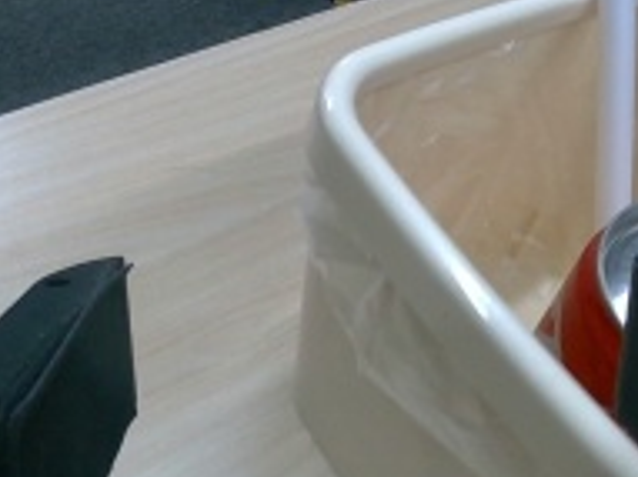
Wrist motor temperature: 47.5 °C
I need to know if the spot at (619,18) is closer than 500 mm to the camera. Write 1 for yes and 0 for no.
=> 1
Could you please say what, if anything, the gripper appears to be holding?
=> It might be the can, but I can't be sure.
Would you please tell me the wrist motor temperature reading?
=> It is 47.5 °C.
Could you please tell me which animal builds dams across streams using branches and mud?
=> Beavers build dams across streams using branches and mud.
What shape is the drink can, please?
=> It is cylindrical.
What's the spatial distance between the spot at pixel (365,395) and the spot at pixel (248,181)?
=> 167 mm
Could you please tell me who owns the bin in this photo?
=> I'm sorry, but I can't tell from the photo who owns the bin.
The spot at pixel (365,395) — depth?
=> 221 mm
